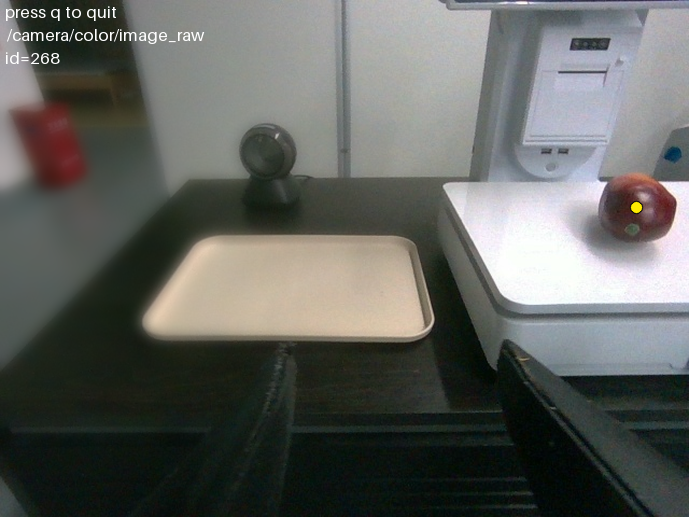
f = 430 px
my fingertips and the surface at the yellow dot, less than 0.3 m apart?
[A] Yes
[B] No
B
